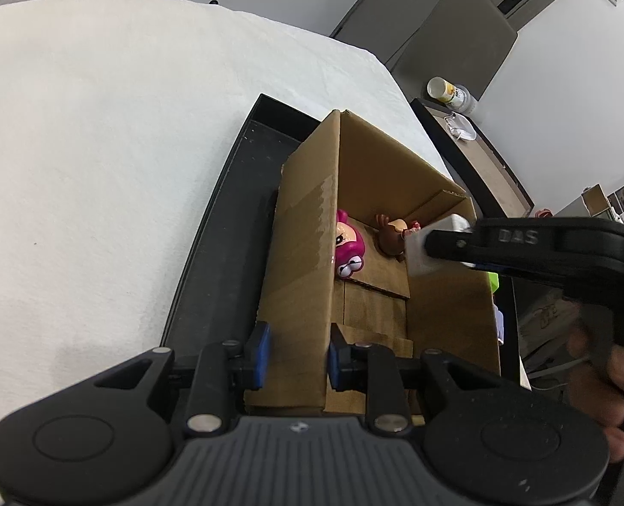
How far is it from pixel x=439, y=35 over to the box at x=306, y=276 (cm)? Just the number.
77
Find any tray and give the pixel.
x=233, y=226
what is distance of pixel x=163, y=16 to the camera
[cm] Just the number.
30
